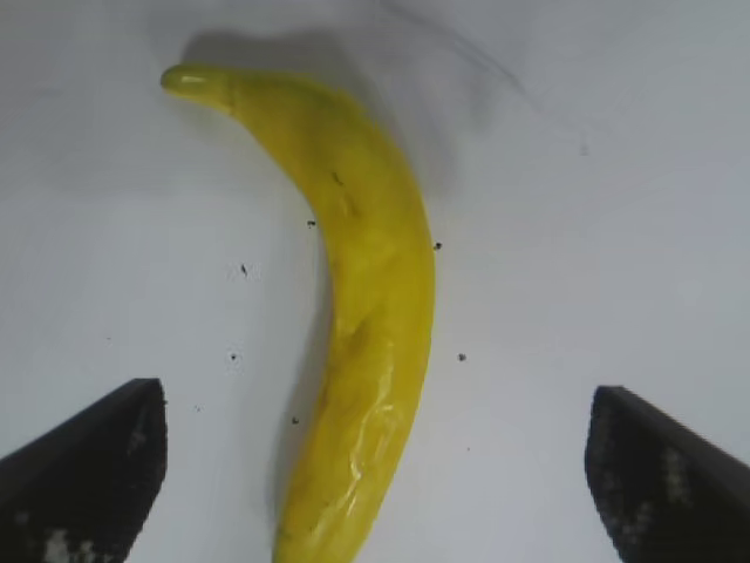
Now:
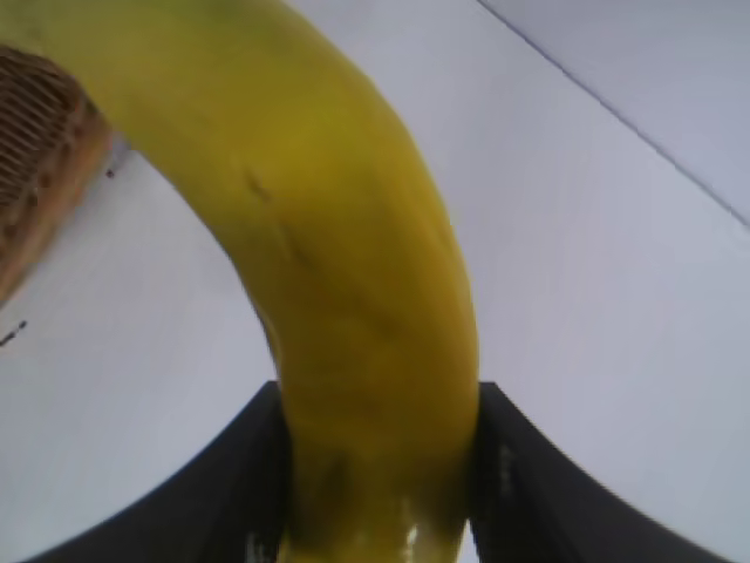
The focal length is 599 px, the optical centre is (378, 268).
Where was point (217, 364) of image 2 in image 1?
[103, 112]
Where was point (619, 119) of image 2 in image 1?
out of view
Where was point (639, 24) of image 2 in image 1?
out of view
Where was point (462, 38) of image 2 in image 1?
out of view
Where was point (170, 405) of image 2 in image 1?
[44, 181]
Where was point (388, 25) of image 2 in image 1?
out of view
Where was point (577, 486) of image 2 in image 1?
on the gripper
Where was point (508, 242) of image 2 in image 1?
out of view
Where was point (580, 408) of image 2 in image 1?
[685, 139]
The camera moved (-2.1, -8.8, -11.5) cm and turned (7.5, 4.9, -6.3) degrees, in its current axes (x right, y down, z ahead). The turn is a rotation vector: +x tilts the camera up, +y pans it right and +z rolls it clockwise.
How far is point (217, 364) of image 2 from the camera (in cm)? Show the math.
Match in image 1: (103, 112)
Lens distortion: small
With the camera's turn undone = (103, 112) rotated by (-7.5, -4.9, 6.3) degrees = (63, 156)
Shift in y = 156 − 364 = -208 px
Pixels from centre = 156 − 268 = -112 px
Depth = (focal length × move down − pixels from centre × move ahead) ÷ shift = (599 × (-8.8) − (-112) × (-11.5)) ÷ (-208) = (-5271.2 − 1288) ÷ (-208) = -6559.2 ÷ (-208) = 31.5 cm
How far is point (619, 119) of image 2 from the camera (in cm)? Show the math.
Match in image 1: out of view, so can't triangulate
Estimated depth ≈ 35.5 cm
